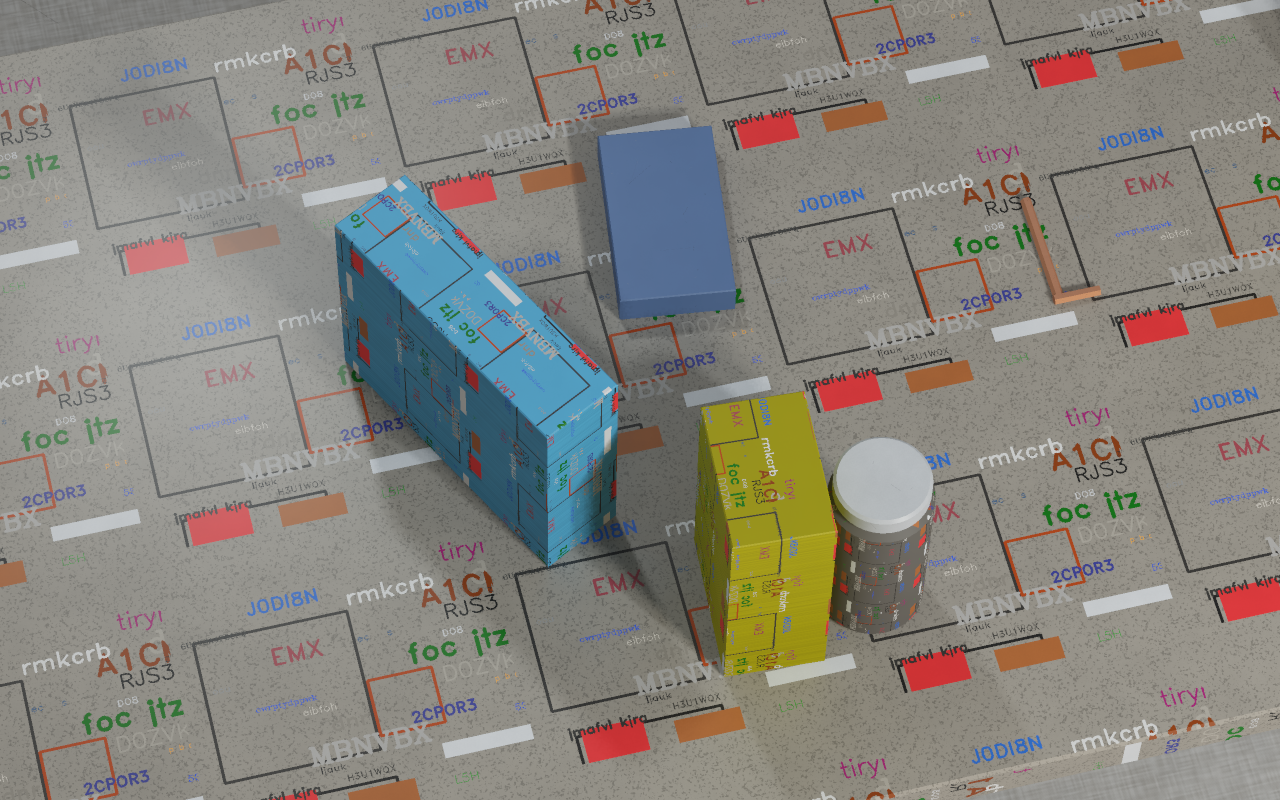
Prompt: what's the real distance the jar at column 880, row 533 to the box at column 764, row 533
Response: Roughly 0.3 feet.

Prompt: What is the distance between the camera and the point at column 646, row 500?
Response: Roughly 10.0 feet.

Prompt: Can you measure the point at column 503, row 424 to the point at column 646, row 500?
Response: Roughly 0.5 feet.

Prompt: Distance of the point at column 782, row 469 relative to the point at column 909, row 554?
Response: Roughly 0.3 feet.

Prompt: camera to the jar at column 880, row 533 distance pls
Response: Roughly 9.5 feet.

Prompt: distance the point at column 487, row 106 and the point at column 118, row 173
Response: Roughly 0.8 feet.

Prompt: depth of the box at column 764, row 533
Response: Roughly 9.4 feet.

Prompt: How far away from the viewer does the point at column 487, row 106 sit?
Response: Roughly 10.5 feet.

